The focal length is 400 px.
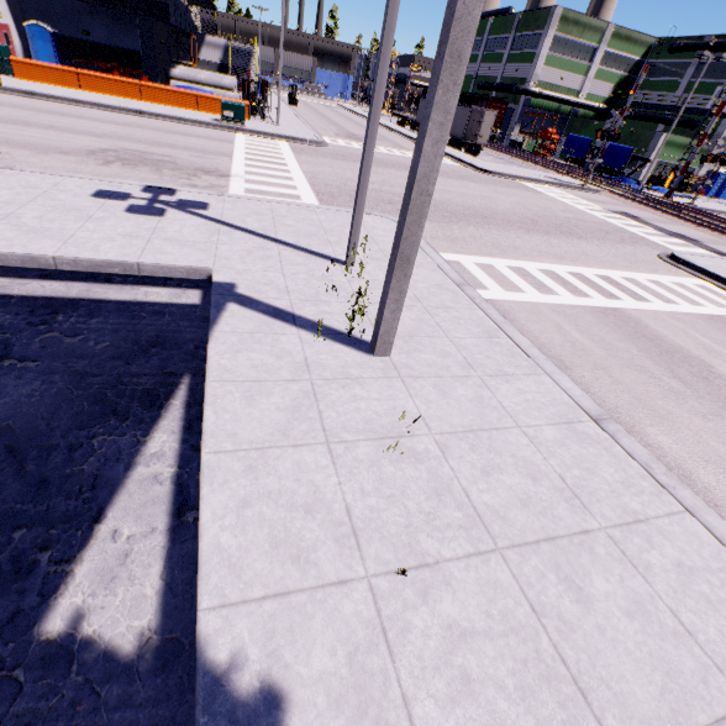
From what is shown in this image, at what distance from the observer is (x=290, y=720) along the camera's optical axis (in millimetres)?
2293

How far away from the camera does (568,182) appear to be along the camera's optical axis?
3181 cm

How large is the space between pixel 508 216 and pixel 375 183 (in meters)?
6.06

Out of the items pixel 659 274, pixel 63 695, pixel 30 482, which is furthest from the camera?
pixel 659 274

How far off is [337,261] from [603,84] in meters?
67.3

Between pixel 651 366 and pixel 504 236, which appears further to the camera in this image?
pixel 504 236

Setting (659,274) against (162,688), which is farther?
(659,274)

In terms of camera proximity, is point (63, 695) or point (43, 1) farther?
point (43, 1)

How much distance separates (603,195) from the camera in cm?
3077

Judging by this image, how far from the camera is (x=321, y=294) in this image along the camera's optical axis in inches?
281

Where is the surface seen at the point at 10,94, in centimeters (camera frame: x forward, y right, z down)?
(2012, -1771, -1346)

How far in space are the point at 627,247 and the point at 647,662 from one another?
17766 millimetres

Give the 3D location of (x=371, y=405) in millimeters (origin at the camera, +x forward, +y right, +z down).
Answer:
(4838, 96, 529)

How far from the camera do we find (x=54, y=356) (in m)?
5.49

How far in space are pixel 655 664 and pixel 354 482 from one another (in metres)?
2.70

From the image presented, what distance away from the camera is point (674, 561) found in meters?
3.75

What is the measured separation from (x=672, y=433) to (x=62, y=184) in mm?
13498

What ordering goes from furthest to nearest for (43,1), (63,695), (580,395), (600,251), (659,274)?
(43,1), (600,251), (659,274), (580,395), (63,695)

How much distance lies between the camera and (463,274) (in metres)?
10.2

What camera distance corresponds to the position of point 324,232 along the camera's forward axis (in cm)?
1013

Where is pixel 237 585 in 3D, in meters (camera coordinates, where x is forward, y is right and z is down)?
(2.86, -0.93, 1.65)

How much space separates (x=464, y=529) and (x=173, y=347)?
494 cm

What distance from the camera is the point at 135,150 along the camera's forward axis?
1510cm
